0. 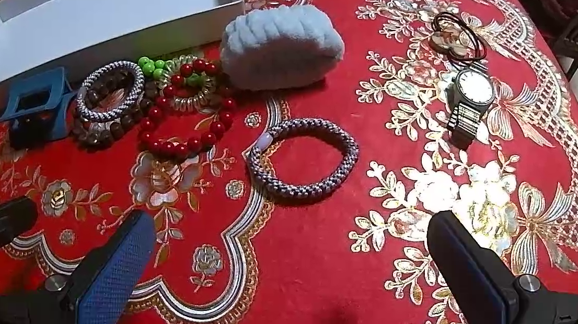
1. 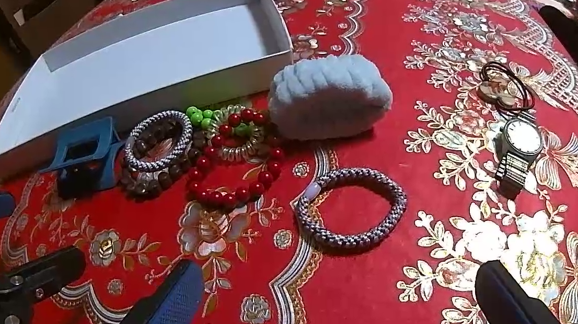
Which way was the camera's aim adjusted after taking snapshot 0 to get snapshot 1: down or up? up
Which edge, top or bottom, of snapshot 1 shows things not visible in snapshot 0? top
